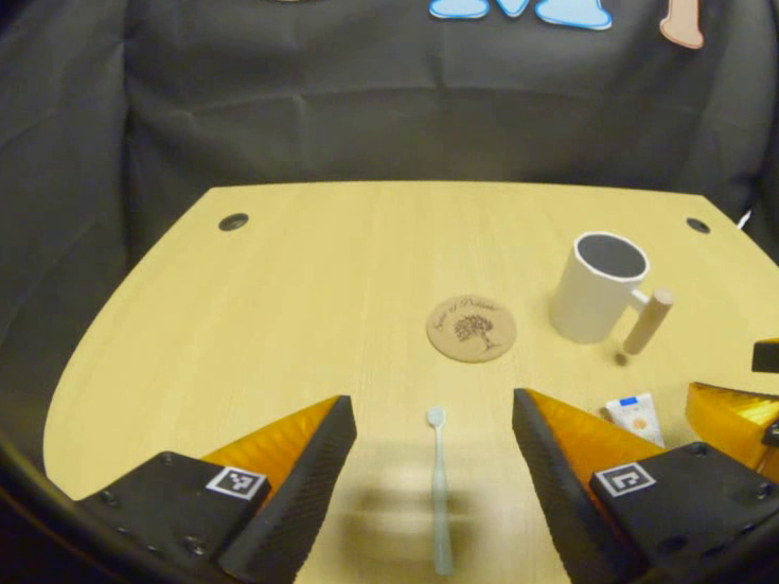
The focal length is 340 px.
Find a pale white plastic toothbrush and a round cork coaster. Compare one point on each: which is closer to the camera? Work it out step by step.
Pale white plastic toothbrush: at (437, 410), depth ≈ 26.4 cm
Round cork coaster: at (470, 325), depth ≈ 35.5 cm
Comparison: 26.4 < 35.5
Closer: pale white plastic toothbrush
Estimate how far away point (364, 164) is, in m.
0.81
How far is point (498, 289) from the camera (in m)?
0.42
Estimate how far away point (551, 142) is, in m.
0.76
